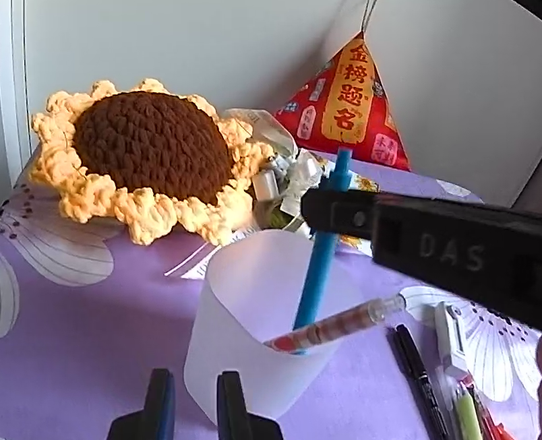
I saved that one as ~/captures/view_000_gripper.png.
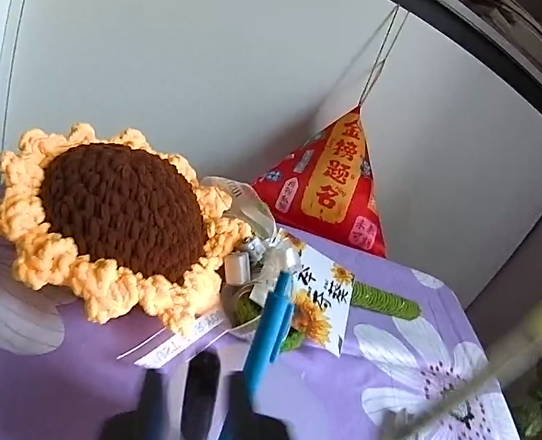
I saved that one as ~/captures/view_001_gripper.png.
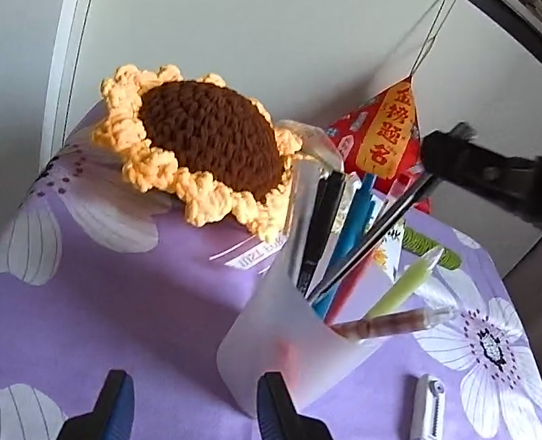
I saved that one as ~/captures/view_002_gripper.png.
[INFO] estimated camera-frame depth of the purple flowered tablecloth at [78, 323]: 21.7 centimeters
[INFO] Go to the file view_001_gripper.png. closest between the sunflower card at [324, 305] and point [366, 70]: the sunflower card at [324, 305]
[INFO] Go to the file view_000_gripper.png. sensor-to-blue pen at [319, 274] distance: 18.5 centimeters
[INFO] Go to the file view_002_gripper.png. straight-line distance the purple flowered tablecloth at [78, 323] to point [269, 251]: 15.2 centimeters
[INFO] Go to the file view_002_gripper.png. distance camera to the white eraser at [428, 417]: 26.8 centimeters
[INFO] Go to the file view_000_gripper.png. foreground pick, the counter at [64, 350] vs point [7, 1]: the counter at [64, 350]
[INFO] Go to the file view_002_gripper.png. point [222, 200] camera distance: 29.5 centimeters
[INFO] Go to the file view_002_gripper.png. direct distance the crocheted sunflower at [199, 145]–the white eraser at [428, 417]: 26.6 centimeters
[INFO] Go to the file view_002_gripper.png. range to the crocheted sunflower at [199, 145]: 30.4 centimeters
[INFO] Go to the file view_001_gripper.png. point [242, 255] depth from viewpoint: 31.9 centimeters
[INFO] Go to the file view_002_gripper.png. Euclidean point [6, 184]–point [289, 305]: 69.3 centimeters
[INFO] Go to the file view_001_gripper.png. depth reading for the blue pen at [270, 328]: 17.6 centimeters
